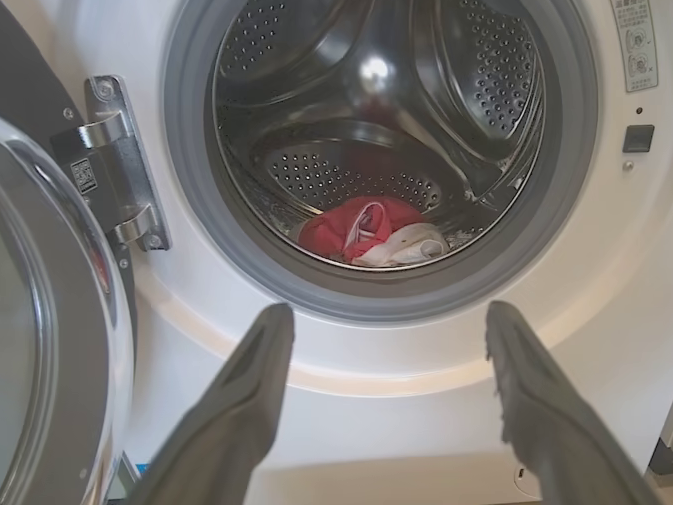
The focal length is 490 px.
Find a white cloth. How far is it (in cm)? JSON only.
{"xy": [418, 244], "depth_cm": 48.2}
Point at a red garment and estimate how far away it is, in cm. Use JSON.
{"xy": [355, 226], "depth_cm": 47.5}
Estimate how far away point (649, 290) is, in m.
0.451
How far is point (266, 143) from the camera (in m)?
0.425
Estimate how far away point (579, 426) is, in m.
0.072
